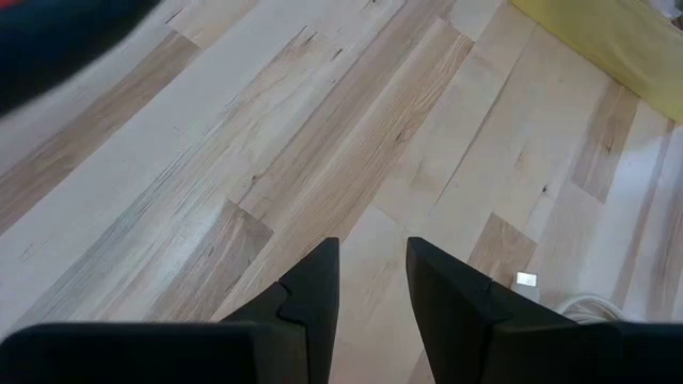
Which gripper-frame move puts the fingers right at the yellow tray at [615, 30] (cm)? Round it.
Answer: right: 25, up: 9, forward: 27
